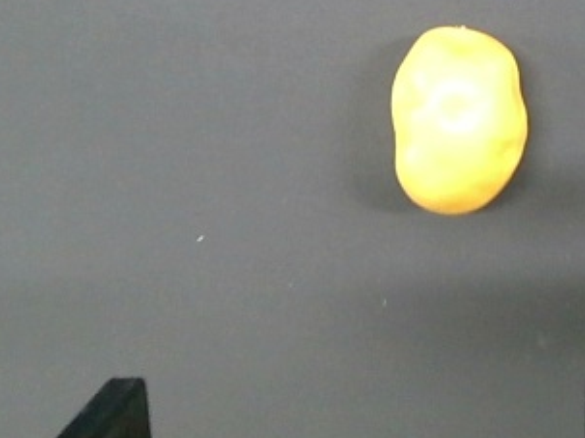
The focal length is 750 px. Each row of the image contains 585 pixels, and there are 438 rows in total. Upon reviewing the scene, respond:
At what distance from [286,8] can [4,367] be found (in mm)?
273

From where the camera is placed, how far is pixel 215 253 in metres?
0.441

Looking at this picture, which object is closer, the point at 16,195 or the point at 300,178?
the point at 300,178

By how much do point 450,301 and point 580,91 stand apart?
138 millimetres

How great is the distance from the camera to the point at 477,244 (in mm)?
411

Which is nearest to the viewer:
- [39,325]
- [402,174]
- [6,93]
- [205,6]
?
[402,174]

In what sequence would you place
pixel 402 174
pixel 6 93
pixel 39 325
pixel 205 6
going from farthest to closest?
pixel 39 325 → pixel 6 93 → pixel 205 6 → pixel 402 174

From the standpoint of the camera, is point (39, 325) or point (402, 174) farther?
point (39, 325)

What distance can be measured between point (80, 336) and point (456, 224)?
0.755 ft

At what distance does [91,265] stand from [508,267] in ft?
0.780

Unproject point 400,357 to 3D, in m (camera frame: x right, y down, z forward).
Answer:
(0.063, 0.080, 0.439)

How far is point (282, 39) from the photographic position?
39.8 cm

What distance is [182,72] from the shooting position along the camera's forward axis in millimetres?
414

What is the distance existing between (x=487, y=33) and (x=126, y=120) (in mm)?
202

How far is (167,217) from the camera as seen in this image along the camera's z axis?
0.440 m

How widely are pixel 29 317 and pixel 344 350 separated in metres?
0.185

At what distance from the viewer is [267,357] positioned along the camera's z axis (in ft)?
1.489

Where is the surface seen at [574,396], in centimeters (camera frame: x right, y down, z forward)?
(16.3, 10.4, 42.6)

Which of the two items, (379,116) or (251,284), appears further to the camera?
(251,284)

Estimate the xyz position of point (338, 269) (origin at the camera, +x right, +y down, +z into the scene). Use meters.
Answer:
(0.027, 0.028, 0.430)

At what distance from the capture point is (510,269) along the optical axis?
412 mm

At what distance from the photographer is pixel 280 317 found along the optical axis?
445mm

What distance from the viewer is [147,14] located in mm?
408
